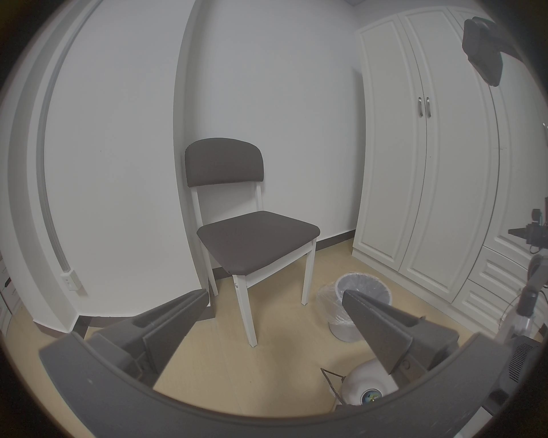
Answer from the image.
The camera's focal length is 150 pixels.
[INFO] direct distance the spot at pixel column 203, row 189–the spot at pixel column 152, row 126 (cm): 38.9
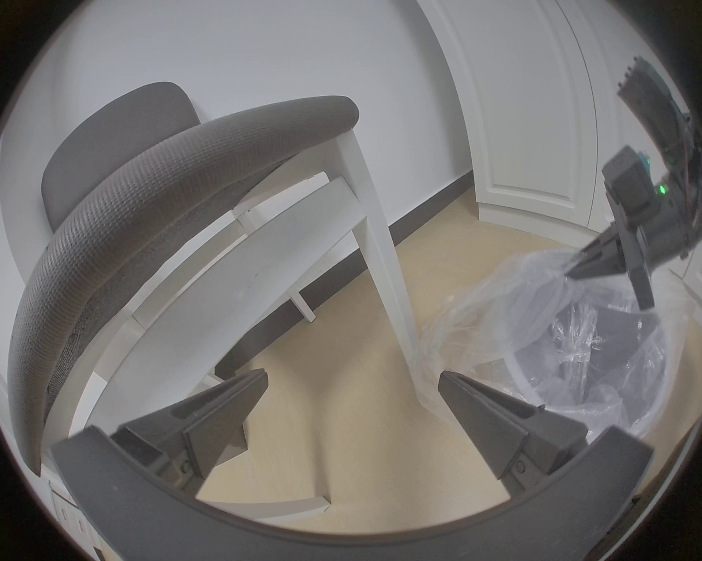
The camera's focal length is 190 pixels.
[INFO] direct distance the spot at pixel column 249, row 146–the spot at pixel column 426, row 415 (cm): 42.3
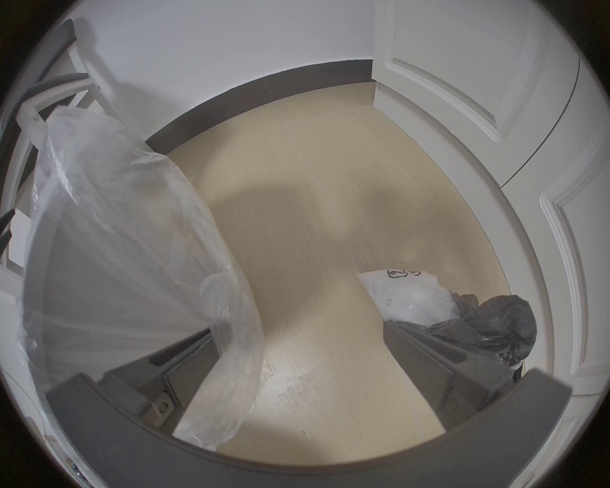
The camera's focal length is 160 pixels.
[INFO] direct distance the spot at pixel column 241, row 260–the spot at pixel column 190, row 147 (cm): 47.6
